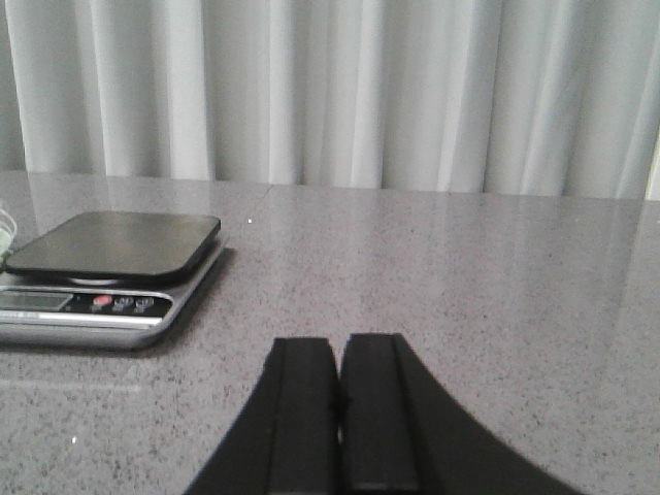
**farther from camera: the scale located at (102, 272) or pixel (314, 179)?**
Pixel (314, 179).

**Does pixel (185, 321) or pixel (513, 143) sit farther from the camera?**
Pixel (513, 143).

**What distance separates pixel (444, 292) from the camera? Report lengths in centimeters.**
44.6 cm.

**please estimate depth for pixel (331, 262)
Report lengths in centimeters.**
50.3 cm.

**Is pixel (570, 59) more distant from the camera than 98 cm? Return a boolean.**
False

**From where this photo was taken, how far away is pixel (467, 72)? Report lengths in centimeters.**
73.6 cm.

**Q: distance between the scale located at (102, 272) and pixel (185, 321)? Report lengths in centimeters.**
6.8 cm.

